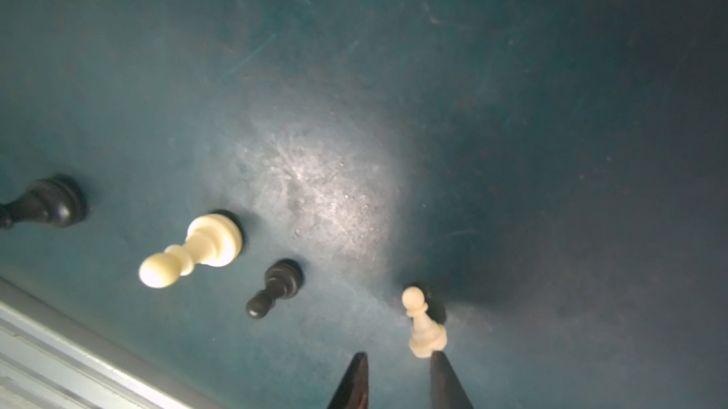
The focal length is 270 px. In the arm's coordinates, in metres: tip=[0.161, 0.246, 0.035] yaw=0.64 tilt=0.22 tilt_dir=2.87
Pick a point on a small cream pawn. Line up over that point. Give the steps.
Small cream pawn: at (213, 245)
Spot straight below the gripper: (399, 319)
Gap right in the image ≈ -0.077 m
Gap up in the image ≈ 0.034 m
Image right, in the arm's axes = (cos(yaw), sin(yaw)) = (cos(0.64), sin(0.64)) = (0.802, 0.597)
Image up, in the arm's axes = (-sin(yaw), cos(yaw)) = (-0.597, 0.802)
Move = gap right × image right + gap up × image up = -0.077 × (0.802, 0.597) + 0.034 × (-0.597, 0.802) = (-0.082, -0.019) m
Target = tip + move = (0.161, 0.246) + (-0.082, -0.019) = (0.079, 0.227) m
Distance to move = √((-0.082)² + (-0.019)²) = 0.084 m
Already lined up (within 0.02 m)? 0.084 ≥ 0.02, so no
